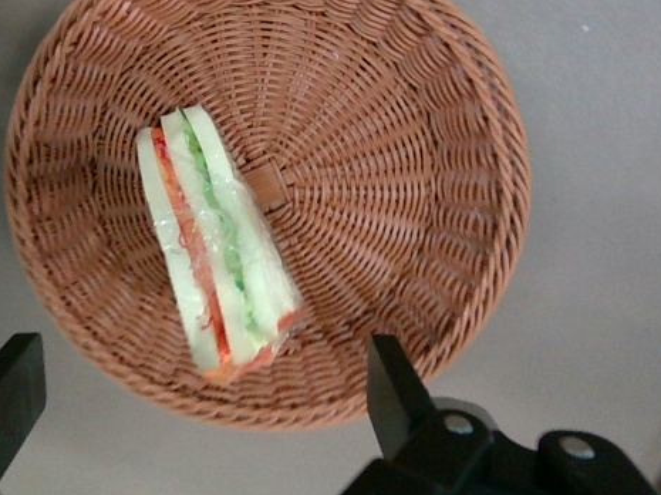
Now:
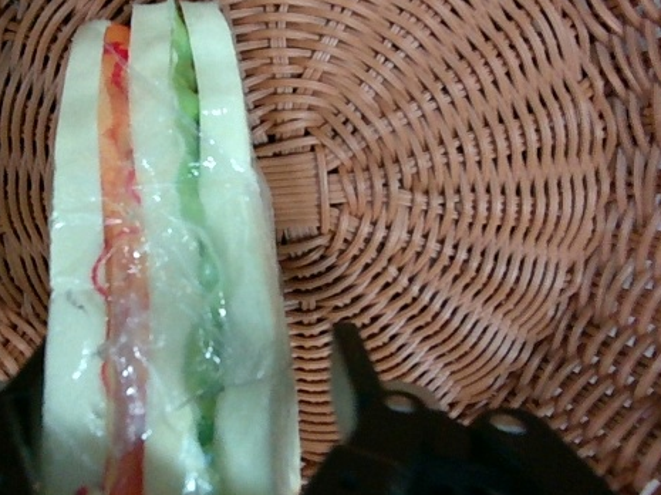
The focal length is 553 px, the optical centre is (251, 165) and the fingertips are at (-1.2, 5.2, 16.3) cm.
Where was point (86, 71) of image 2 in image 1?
[148, 156]
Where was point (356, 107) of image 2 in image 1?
[283, 133]
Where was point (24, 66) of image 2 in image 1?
[112, 159]
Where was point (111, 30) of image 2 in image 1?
[153, 132]
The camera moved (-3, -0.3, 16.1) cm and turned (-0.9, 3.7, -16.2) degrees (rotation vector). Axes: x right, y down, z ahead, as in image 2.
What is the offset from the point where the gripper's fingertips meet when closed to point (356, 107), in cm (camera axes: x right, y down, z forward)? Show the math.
Match in image 1: (283, 133)
Lens distortion: small
Without the rotation = (283, 133) rotated by (0.9, -3.7, 16.2) degrees = (257, 130)
Shift in x = 257 - 356 = -99 px
Pixels from centre = 257 - 251 = 6 px
Depth = (focal length · move right - pixels from centre · move ahead) / shift = (553 · (-3) - 6 · 16.1) / (-99) = (-1659 - 96.6) / (-99) = -1755.6 / (-99) = 17.7 cm
Right of the camera = (x - centre x) · depth / focal length = (356 - 251) · 17.7 / 553 = 3.4 cm
Down from the camera = (y - centre y) · depth / focal length = (107 - 165) · 17.7 / 553 = -1.9 cm
Offset = (right, down, depth) - fingertips = (3.4, -1.9, 17.7) - (-1.2, 5.2, 16.3) = (4.6, -7.1, 1.4) cm
Between the fingers? no
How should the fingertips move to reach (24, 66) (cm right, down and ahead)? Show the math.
Match in image 1: (112, 159)
Lens distortion: small
Without the rotation = (112, 159) rotated by (0.9, -3.7, 16.2) degrees = (82, 106)
Shift in x = 82 - 24 = 58 px
Pixels from centre = 82 - 251 = -169 px
Depth = (focal length · move right - pixels from centre · move ahead) / shift = (553 · (-3) - (-169) · 16.1) / 58 = (-1659 - (-2720.9)) / 58 = 1061.9 / 58 = 18.3 cm
Right of the camera = (x - centre x) · depth / focal length = (24 - 251) · 18.3 / 553 = -7.5 cm
Down from the camera = (y - centre y) · depth / focal length = (66 - 165) · 18.3 / 553 = -3.3 cm
Offset = (right, down, depth) - fingertips = (-7.5, -3.3, 18.3) - (-1.2, 5.2, 16.3) = (-6.3, -8.5, 2.0) cm
Between the fingers? no
